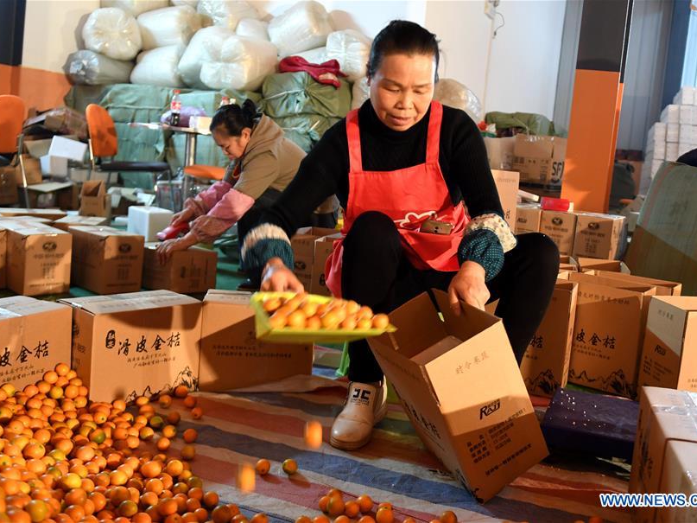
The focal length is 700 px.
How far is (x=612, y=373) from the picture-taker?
2.29m

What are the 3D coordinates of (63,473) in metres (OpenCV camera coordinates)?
(-0.55, 0.41, 1.36)

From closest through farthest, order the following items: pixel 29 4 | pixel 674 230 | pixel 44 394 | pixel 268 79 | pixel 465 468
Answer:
1. pixel 465 468
2. pixel 44 394
3. pixel 674 230
4. pixel 268 79
5. pixel 29 4

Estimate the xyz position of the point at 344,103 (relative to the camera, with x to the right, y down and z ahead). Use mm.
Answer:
(-35, -1273, 5652)

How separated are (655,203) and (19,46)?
21.1 feet

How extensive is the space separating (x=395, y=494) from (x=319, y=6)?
5.53 m

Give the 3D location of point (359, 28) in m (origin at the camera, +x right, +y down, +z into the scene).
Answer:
(0.10, -2.09, 6.30)

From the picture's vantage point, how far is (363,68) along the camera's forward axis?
5.72 m

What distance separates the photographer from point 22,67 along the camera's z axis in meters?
7.23

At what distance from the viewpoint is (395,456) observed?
1.66 meters

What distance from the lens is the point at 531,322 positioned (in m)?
1.67

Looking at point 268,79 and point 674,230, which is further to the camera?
point 268,79

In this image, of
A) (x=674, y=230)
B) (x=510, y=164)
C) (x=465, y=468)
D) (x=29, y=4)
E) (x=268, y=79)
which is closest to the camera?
(x=465, y=468)

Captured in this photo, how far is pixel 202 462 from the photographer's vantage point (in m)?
1.58

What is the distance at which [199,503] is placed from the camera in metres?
1.37

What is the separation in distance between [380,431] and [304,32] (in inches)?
198

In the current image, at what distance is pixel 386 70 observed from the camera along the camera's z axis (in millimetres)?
1538

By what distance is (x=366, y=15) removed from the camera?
6.22 metres

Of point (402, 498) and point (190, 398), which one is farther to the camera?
point (190, 398)

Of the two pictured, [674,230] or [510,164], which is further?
[510,164]

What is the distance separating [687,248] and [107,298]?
2.40 meters

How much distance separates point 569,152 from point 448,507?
341cm

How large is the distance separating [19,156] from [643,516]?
5040mm
